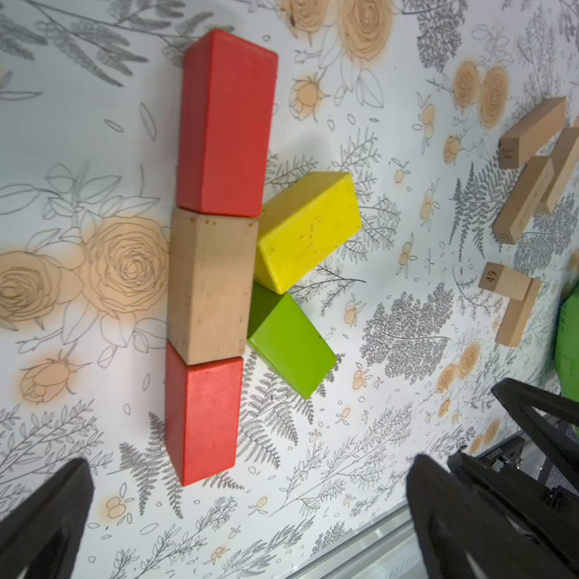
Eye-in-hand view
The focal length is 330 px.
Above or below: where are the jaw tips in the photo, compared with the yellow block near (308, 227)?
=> below
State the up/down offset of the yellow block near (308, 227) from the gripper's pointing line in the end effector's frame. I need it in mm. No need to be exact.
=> 43 millimeters up
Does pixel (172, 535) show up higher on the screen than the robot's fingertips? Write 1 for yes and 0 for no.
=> 0
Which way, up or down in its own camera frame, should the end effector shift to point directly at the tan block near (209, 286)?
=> up
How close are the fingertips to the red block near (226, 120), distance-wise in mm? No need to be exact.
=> 111 millimeters
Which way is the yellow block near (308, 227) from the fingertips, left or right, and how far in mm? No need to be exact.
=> 30 millimeters to the right
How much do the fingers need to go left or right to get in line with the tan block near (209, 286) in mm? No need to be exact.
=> 14 millimeters to the left
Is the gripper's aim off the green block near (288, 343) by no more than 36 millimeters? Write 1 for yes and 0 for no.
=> 1
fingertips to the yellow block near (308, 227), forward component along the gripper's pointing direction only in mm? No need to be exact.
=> 84 millimeters
